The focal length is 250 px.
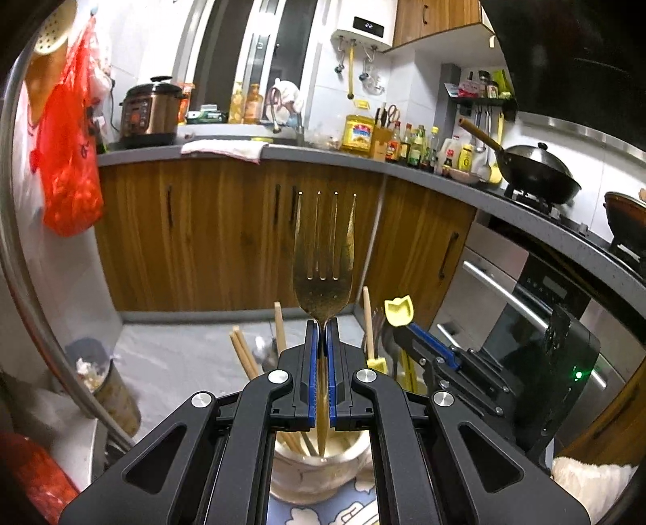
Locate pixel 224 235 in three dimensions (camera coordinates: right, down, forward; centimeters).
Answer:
(-37.8, -11.8, 88.9)

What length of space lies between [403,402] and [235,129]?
1.459 meters

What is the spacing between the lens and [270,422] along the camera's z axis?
0.064m

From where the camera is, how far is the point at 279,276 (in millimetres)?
1056

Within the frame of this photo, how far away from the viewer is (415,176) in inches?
30.22

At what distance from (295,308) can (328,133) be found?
3.180 feet

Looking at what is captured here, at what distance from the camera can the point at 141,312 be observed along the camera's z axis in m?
0.918

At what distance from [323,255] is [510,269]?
572 mm

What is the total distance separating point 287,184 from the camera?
874 millimetres

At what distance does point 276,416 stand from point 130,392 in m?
1.020

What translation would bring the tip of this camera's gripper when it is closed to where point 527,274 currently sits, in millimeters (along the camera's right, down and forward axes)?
(470, -17, 300)

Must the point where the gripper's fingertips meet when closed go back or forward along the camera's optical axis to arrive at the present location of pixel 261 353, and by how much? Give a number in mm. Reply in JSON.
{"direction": "forward", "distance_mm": 32}

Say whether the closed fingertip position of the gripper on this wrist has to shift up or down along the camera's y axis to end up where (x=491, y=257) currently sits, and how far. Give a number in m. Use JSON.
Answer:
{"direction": "up", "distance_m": 0.059}

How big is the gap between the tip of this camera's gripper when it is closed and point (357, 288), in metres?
1.106

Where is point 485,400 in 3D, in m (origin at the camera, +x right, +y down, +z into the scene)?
(0.107, 0.088, 0.121)

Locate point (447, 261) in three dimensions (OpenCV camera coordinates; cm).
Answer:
(37.4, -1.5, 68.4)

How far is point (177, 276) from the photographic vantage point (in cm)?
89.8

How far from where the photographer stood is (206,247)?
0.886 metres

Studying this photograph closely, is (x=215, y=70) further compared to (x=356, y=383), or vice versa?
(x=215, y=70)

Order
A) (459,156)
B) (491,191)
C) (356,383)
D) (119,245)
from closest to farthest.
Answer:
1. (356,383)
2. (119,245)
3. (491,191)
4. (459,156)

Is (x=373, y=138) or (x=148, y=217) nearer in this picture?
(x=148, y=217)

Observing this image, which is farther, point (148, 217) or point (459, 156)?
point (459, 156)

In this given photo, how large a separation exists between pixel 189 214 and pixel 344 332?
0.881m

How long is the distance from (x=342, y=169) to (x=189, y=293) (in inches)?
32.16

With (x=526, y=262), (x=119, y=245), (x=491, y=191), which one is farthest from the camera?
(x=491, y=191)

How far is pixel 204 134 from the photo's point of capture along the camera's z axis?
1110 millimetres

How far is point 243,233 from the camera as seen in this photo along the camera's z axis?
910 mm
